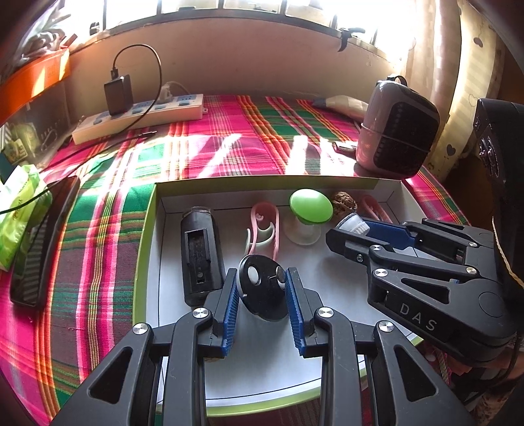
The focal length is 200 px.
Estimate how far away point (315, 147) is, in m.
0.26
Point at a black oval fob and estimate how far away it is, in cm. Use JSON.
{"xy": [262, 285], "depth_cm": 10.5}
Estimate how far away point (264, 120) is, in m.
0.30
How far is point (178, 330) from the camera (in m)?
0.07
